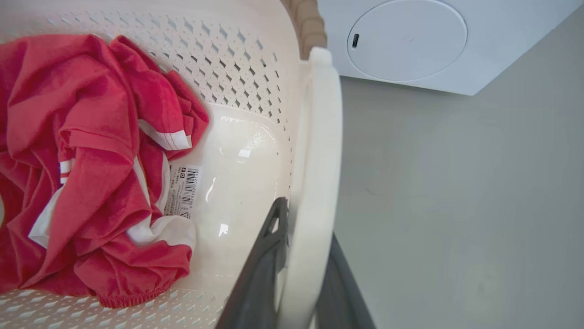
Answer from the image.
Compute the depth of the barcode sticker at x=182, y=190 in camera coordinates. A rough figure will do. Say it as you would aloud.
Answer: twenty centimetres
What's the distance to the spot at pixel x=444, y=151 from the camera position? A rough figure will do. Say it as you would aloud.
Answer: twenty centimetres
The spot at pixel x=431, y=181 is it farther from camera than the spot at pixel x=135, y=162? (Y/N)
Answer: Y
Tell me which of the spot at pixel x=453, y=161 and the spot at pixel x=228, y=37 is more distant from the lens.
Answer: the spot at pixel x=453, y=161
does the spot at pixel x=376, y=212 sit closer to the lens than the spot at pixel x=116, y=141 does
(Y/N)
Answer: N
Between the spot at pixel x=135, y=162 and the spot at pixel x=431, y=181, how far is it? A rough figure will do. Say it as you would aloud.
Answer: twenty-four centimetres
